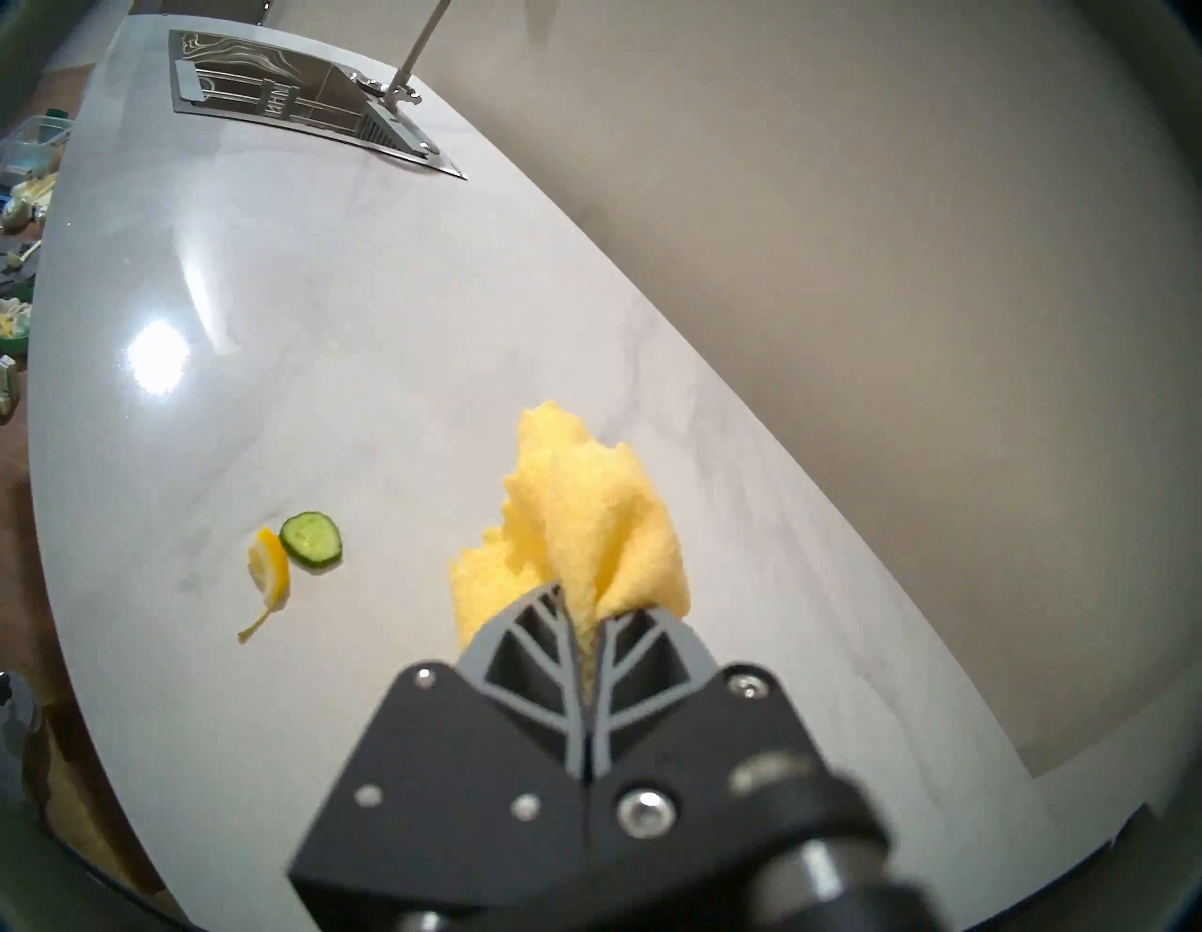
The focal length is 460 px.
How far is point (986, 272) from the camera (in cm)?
64.7
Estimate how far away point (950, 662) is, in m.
0.63
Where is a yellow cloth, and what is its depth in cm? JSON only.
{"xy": [586, 519], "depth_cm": 10.0}
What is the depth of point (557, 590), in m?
0.10
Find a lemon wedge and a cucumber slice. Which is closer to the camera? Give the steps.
Lemon wedge: at (269, 561), depth ~ 18.8 cm
Cucumber slice: at (311, 539), depth ~ 21.0 cm
Compare the depths: 18.8 < 21.0
Closer to the camera: lemon wedge
